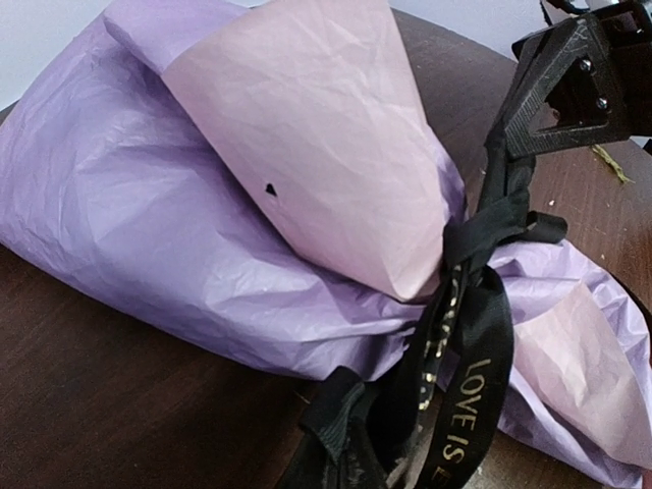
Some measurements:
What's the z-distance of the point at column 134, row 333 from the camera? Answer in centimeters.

14.9 cm, roughly.

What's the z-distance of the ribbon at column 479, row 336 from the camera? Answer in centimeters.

9.7 cm, roughly.

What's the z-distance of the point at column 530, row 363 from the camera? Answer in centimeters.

11.2 cm, roughly.

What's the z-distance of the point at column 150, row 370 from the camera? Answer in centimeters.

14.0 cm, roughly.

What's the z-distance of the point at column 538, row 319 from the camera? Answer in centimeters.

11.4 cm, roughly.

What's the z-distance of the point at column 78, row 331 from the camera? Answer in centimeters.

14.3 cm, roughly.

